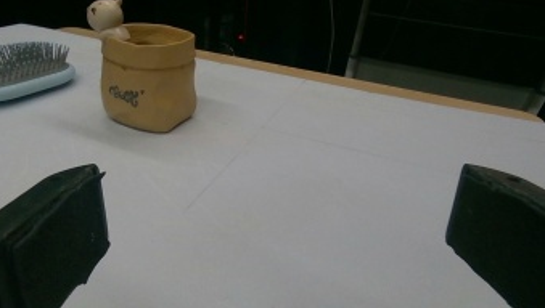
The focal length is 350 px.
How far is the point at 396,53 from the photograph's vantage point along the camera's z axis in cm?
165.3

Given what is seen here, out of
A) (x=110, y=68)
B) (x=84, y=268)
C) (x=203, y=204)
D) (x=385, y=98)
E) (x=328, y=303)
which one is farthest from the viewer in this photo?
(x=385, y=98)

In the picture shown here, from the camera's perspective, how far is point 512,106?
155.3 centimetres

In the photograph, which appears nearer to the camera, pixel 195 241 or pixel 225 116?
pixel 195 241

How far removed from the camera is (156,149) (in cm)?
27.8

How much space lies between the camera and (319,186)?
254 millimetres

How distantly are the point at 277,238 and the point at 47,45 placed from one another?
350 mm

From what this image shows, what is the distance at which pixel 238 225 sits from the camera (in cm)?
21.2

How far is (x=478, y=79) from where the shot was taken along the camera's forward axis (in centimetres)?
158.3

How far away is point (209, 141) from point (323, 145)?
0.323 ft

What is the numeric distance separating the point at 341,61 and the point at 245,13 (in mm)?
680

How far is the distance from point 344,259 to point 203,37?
169.2cm

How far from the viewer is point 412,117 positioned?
14.71 inches

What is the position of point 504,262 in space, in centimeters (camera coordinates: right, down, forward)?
(5.1, 2.4, 8.0)

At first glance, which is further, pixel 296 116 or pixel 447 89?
pixel 447 89

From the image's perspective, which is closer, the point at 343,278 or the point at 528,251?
the point at 528,251

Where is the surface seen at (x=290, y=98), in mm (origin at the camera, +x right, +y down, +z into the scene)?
(19, -61, 394)

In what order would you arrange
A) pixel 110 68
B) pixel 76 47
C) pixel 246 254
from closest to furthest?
pixel 246 254 → pixel 110 68 → pixel 76 47

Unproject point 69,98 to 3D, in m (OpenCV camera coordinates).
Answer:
(-0.209, -0.057, 0.346)

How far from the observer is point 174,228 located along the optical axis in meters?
0.20

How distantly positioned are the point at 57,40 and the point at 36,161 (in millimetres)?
359

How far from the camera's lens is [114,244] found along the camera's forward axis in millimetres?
189

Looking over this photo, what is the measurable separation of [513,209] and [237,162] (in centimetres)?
21.1
